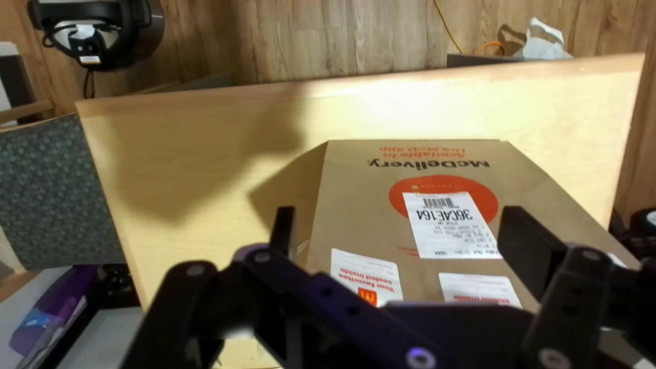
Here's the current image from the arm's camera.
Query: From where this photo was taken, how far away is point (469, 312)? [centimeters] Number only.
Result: 9.4
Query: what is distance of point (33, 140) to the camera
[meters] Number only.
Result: 0.905
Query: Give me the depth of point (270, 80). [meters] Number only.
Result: 1.318
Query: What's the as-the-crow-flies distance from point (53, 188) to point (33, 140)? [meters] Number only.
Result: 0.124
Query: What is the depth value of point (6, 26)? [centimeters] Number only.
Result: 123.6
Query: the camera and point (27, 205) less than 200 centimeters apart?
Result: yes
